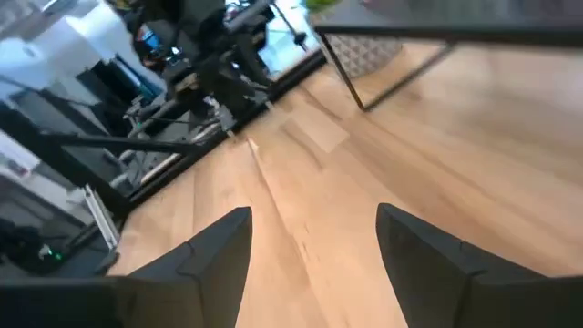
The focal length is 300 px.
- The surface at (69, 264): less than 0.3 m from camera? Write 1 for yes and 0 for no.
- 0
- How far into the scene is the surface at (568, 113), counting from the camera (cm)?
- 24.7 cm
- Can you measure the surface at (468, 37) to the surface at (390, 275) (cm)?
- 13.8 cm
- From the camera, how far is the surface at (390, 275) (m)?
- 0.095 m
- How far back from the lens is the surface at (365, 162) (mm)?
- 347 mm
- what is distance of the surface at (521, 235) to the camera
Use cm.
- 20.0 cm
